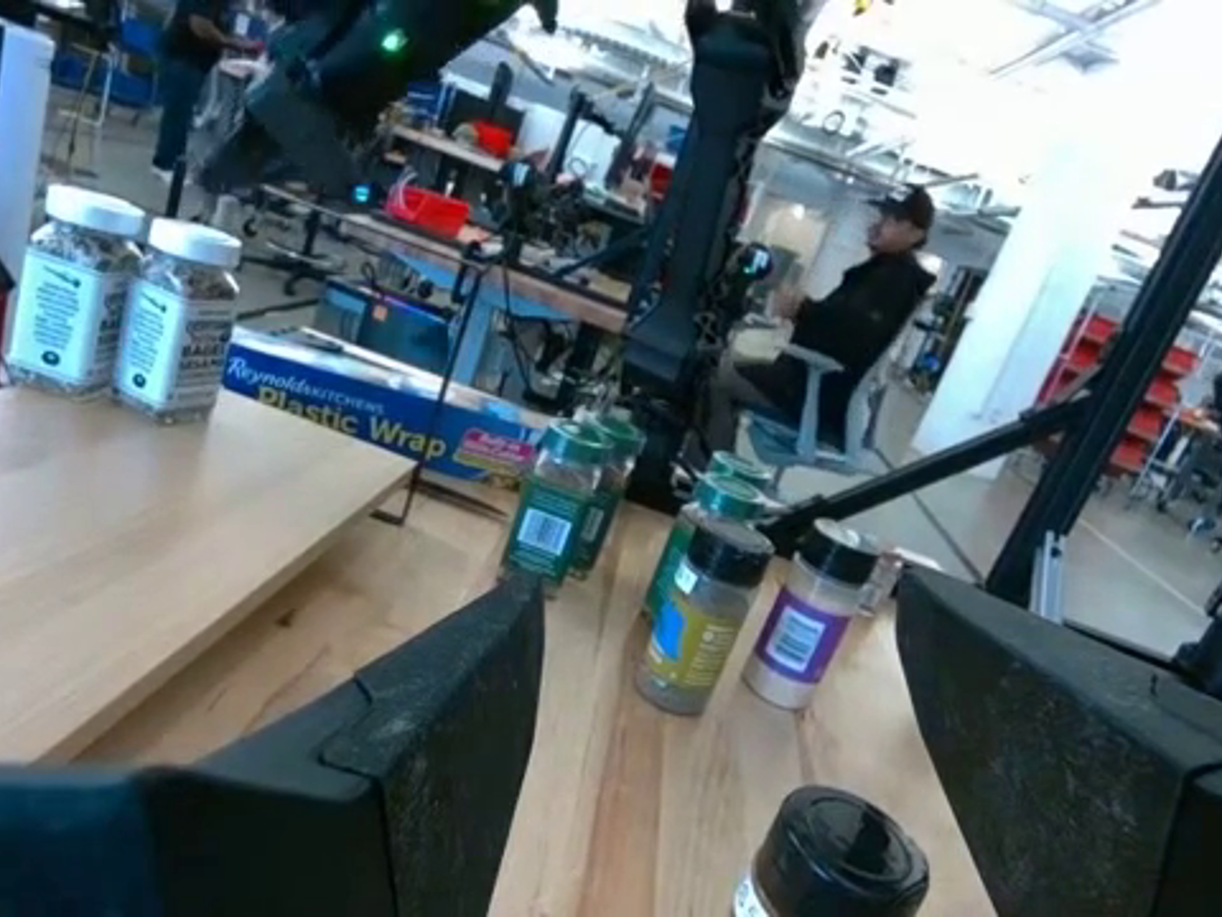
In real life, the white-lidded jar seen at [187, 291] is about 0.107 meters long.
